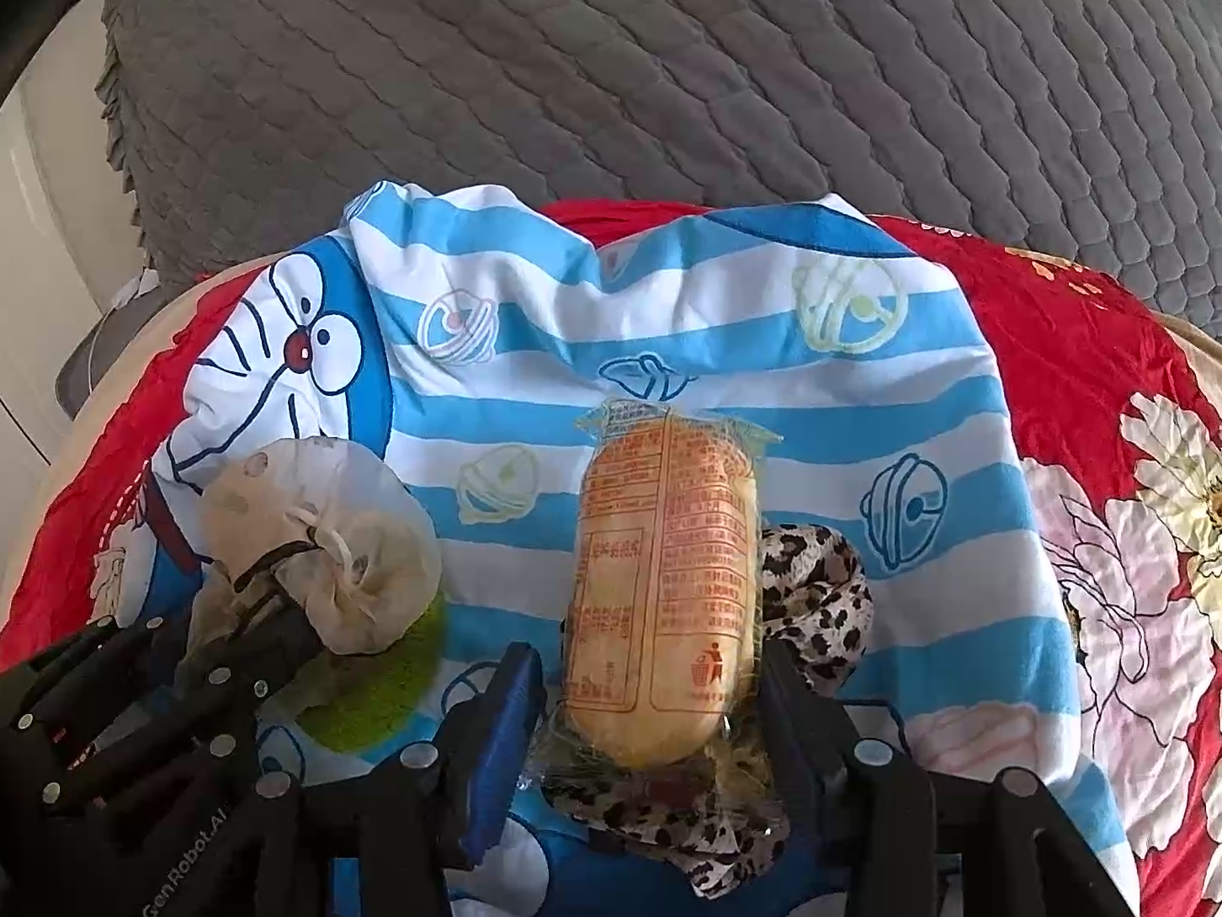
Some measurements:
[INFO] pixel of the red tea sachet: not in frame
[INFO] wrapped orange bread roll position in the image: x=663, y=572
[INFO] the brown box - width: no brown box in this image
